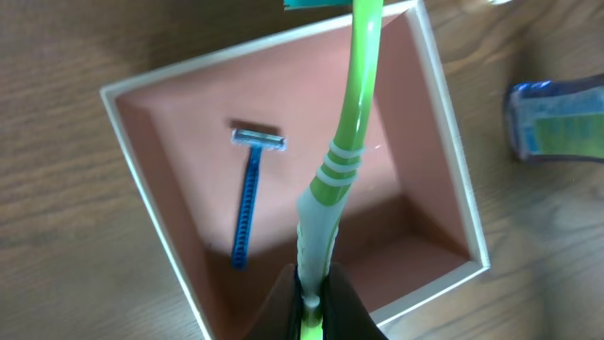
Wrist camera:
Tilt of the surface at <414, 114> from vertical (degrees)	1
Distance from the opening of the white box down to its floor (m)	0.088
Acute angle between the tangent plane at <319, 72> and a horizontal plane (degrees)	0
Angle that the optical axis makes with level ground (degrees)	76
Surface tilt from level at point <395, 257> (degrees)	90
